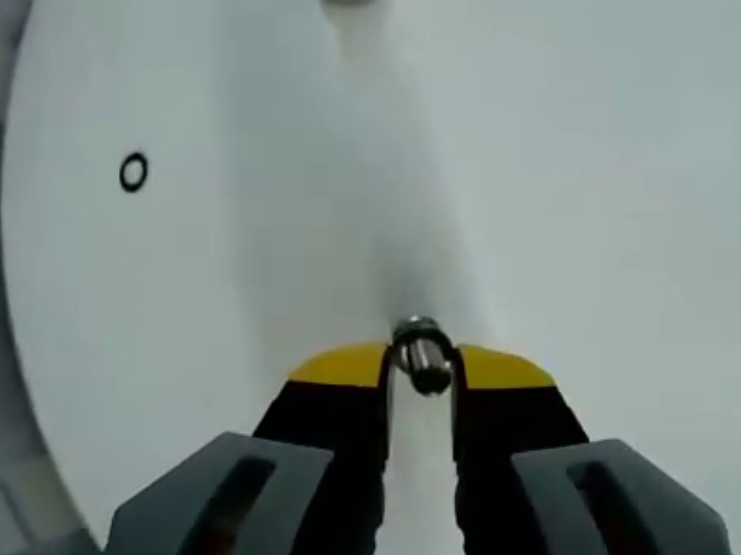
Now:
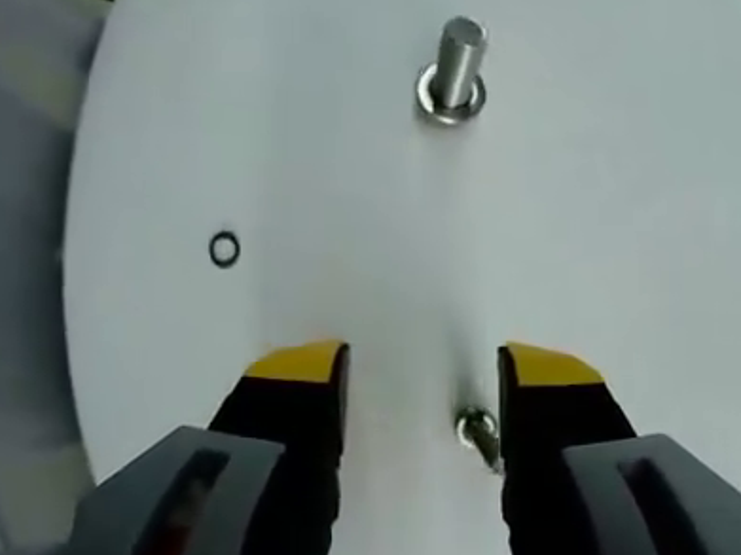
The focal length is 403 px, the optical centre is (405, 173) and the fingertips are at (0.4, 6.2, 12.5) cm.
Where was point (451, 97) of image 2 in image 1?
out of view
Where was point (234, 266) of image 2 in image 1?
[143, 188]
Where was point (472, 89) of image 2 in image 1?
out of view
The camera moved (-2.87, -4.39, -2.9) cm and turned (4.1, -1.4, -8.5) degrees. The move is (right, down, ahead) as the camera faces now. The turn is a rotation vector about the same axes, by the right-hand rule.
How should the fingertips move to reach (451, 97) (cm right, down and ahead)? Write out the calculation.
Match in image 1: out of view, so can't triangulate
Depth ≈ 18.9 cm
Right of the camera = (x − centre x) × depth / focal length = (451 − 405) × 18.9 / 403 = 2.2 cm
Down from the camera = (y − centre y) × depth / focal length = (97 − 173) × 18.9 / 403 = -3.6 cm
Offset = (right, down, depth) − fingertips = (2.2, -3.6, 18.9) − (0.4, 6.2, 12.5) = (1.8, -9.8, 6.4) cm
Between the fingers? no
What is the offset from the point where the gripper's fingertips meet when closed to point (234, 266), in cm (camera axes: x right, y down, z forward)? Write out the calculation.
Match in image 1: (143, 188)
Lens distortion: too large to triangulate
Depth ≈ 18.5 cm
Right of the camera ≈ -8.6 cm
Down from the camera ≈ 4.6 cm
Offset = (right, down, depth) − fingertips = (-8.6, 4.6, 18.5) − (0.4, 6.2, 12.5) = (-9.0, -1.6, 6.0) cm
Between the fingers? no
